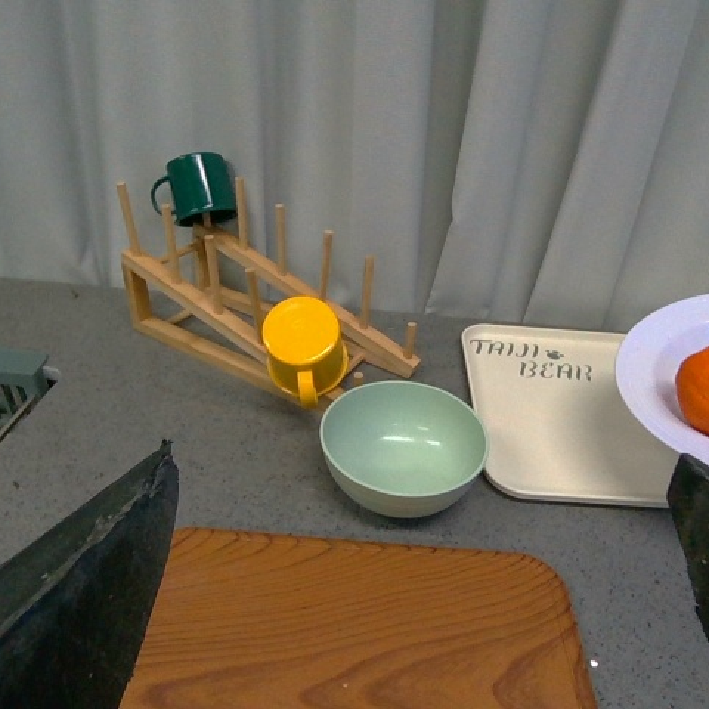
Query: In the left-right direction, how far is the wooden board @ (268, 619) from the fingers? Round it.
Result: Left by 7 cm
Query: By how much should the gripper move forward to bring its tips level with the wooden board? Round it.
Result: 17 cm
